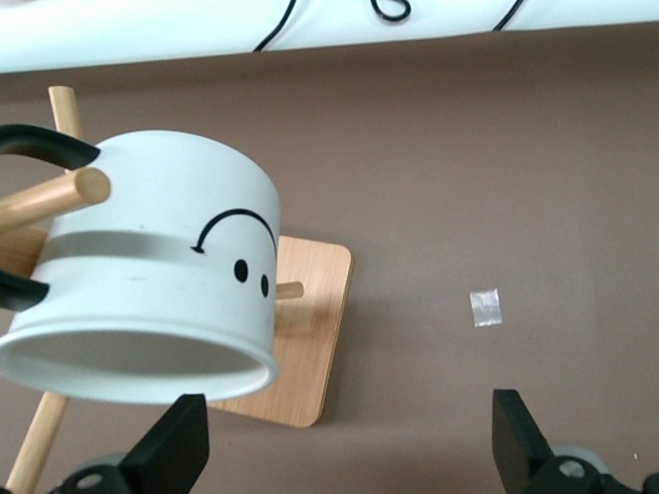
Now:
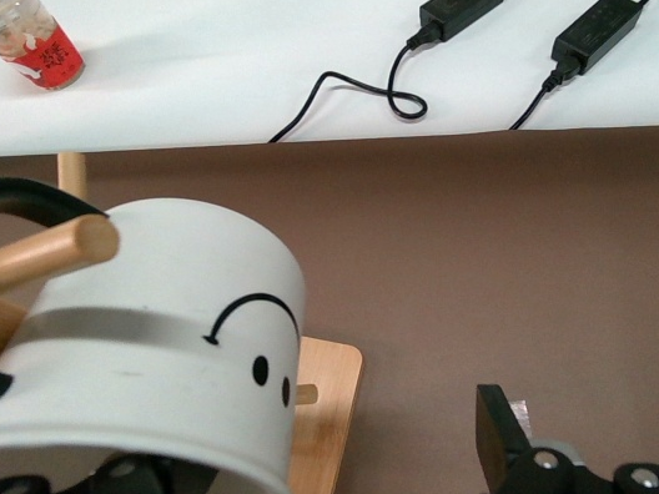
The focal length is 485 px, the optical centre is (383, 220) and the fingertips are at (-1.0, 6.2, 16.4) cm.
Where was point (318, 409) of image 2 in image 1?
[314, 301]
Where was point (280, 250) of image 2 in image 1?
[252, 170]
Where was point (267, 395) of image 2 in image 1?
[248, 289]
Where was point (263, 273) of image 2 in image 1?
[239, 192]
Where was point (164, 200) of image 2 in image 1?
[147, 132]
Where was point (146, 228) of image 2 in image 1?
[134, 160]
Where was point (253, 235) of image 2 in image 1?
[228, 159]
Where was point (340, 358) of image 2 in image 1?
[331, 257]
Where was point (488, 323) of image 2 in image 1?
[466, 222]
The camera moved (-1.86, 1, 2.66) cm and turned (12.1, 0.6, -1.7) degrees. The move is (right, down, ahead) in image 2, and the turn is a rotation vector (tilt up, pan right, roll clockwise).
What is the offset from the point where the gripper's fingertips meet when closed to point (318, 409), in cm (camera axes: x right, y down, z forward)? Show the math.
Same point in image 1: (314, 301)
Lens distortion: small
Corrected for the turn = (314, 301) rotated by (-12.1, -0.6, 1.7) degrees = (300, 410)
Parallax in x = 300 - 318 = -18 px
Pixels from centre = 300 - 383 = -83 px
Depth = (focal length · move right - pixels from centre · move ahead) / parallax = (485 · (-1.86) - (-83) · 2.66) / (-18) = (-902.1 - (-220.78)) / (-18) = -681.32 / (-18) = 37.9 cm
Right of the camera ≈ -5.1 cm
Down from the camera ≈ 14.9 cm
From the fingertips = (right, down, depth) - fingertips = (-5.1, 14.9, 37.9) - (-1.0, 6.2, 16.4) = (-4.1, 8.7, 21.5) cm
Between the fingers? no
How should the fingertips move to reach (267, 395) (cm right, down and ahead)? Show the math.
Same point in image 1: (248, 289)
Lens distortion: small
Corrected for the turn = (248, 289) rotated by (-12.1, -0.6, 1.7) degrees = (231, 394)
Parallax in x = 231 - 267 = -36 px
Pixels from centre = 231 - 383 = -152 px
Depth = (focal length · move right - pixels from centre · move ahead) / parallax = (485 · (-1.86) - (-152) · 2.66) / (-36) = (-902.1 - (-404.32)) / (-36) = -497.78 / (-36) = 13.8 cm
Right of the camera = (x - centre x) · depth / focal length = (267 - 383) · 13.8 / 485 = -3.3 cm
Down from the camera = (y - centre y) · depth / focal length = (395 - 220) · 13.8 / 485 = 5.0 cm
From the fingertips = (right, down, depth) - fingertips = (-3.3, 5.0, 13.8) - (-1.0, 6.2, 16.4) = (-2.3, -1.2, -2.6) cm
Between the fingers? maybe
